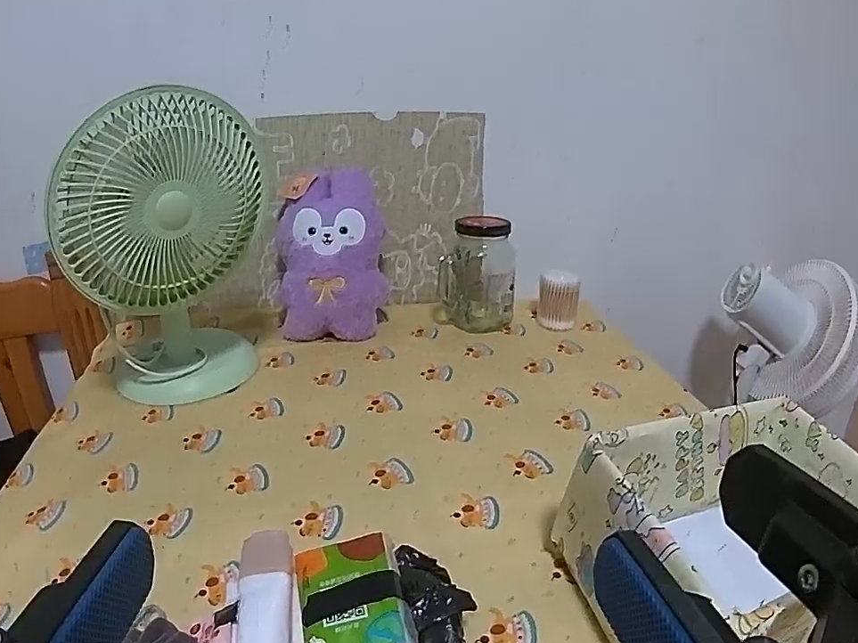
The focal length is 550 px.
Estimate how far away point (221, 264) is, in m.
0.53
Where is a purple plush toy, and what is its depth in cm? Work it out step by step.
Location: (331, 221)
Opposite edges: (282, 258), (379, 251)
Span in pixels = √((379 − 282)² + (258 − 251)²) = 97 px
Physical span ≈ 12.3 cm
Depth = focal length × physical span / span in pixels = 550 × 12.3 / 97 = 69.7 cm
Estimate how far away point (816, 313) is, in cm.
66.8
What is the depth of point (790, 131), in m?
0.72
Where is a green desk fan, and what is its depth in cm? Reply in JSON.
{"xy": [153, 189], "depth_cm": 43.8}
